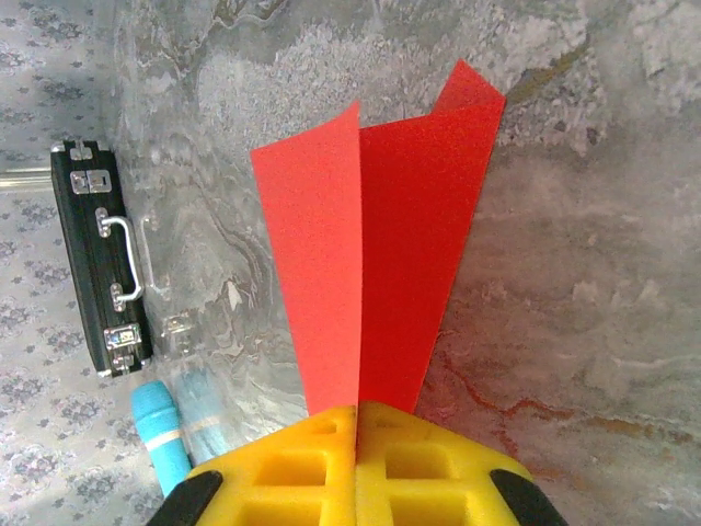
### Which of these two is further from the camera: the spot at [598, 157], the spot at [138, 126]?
the spot at [138, 126]

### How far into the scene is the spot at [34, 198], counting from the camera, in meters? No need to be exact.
0.74 meters

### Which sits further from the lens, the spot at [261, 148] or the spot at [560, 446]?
the spot at [261, 148]

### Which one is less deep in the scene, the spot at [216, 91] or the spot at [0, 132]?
the spot at [216, 91]

